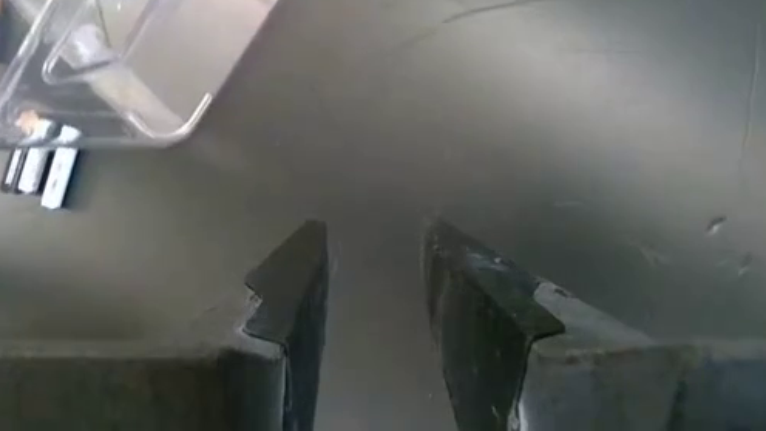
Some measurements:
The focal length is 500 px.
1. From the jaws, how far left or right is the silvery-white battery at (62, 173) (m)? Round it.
0.16 m to the left or so.
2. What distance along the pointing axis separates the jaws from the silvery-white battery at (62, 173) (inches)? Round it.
Around 6 in forward.
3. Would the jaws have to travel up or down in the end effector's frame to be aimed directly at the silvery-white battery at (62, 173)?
Shift down.
